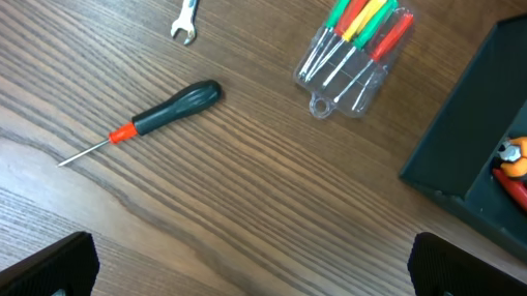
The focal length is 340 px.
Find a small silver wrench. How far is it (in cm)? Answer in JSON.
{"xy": [183, 24], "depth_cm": 27.8}
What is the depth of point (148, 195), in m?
0.289
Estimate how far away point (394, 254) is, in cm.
32.6
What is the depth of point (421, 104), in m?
0.317
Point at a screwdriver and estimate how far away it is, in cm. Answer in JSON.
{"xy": [199, 96], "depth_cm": 27.0}
